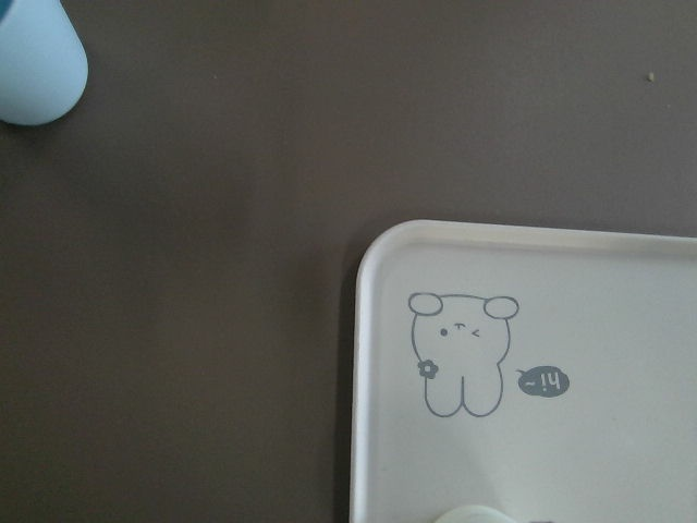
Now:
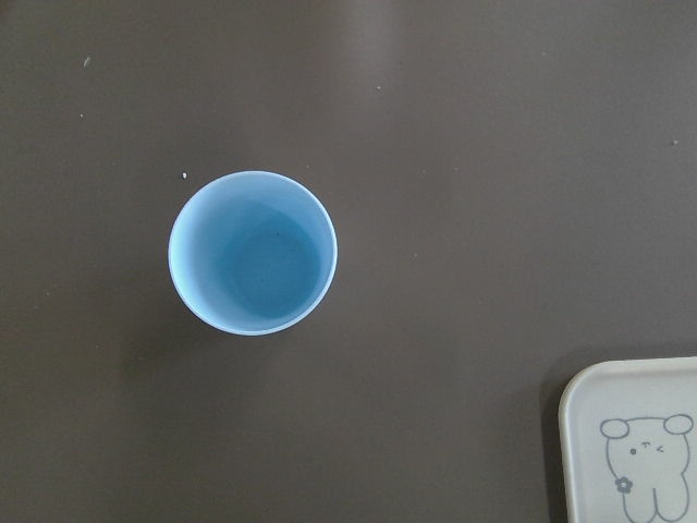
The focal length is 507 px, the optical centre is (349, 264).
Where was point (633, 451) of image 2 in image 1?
[443, 332]
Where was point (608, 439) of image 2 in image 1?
[416, 315]
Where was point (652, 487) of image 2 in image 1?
[461, 375]
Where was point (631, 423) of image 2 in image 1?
[445, 300]
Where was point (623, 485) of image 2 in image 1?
[427, 369]
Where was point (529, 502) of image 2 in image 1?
[312, 378]
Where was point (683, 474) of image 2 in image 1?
[499, 364]
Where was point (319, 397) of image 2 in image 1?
[70, 231]
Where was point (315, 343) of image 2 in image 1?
[73, 168]
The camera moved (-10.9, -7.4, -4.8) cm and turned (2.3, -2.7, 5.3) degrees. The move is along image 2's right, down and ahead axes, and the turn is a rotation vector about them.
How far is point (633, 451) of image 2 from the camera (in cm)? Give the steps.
Match in image 1: (443, 332)
Lens distortion: small
With the camera's turn undone = (443, 332) rotated by (-2.3, 2.7, -5.3) degrees = (476, 343)
Disparity in x = 476 - 633 = -157 px
Pixels from centre = 476 - 349 = 127 px
Depth = (focal length * move right - pixels from centre * move ahead) / disparity = (507 * (-10.9) - 127 * (-4.8)) / (-157) = (-5526.3 - (-609.6)) / (-157) = -4916.7 / (-157) = 31.3 cm
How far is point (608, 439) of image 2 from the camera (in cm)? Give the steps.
Match in image 1: (416, 315)
Lens distortion: small
With the camera's turn undone = (416, 315) rotated by (-2.3, 2.7, -5.3) degrees = (446, 328)
Disparity in x = 446 - 608 = -162 px
Pixels from centre = 446 - 349 = 97 px
Depth = (focal length * move right - pixels from centre * move ahead) / disparity = (507 * (-10.9) - 97 * (-4.8)) / (-162) = (-5526.3 - (-465.6)) / (-162) = -5060.7 / (-162) = 31.2 cm
